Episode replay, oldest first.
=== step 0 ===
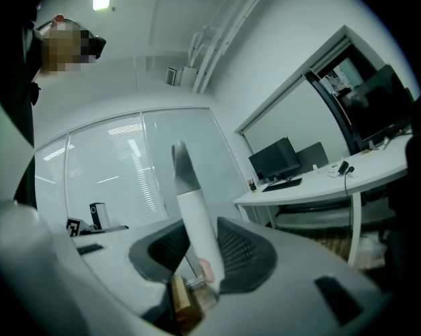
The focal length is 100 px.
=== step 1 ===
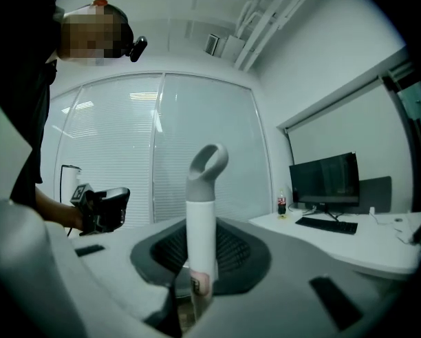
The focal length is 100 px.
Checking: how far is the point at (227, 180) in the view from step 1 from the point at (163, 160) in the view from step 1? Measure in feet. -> 1.9 ft
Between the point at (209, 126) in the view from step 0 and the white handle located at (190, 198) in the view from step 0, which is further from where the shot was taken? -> the point at (209, 126) in the view from step 0
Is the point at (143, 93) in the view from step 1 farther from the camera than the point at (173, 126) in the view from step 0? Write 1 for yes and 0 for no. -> 0
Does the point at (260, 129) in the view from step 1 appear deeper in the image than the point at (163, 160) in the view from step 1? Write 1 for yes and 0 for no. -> 1
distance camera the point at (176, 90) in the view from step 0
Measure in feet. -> 5.2 ft
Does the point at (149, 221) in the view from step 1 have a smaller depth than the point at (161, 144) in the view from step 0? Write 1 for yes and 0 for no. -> 1
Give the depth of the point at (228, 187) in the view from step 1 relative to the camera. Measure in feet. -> 3.0 ft
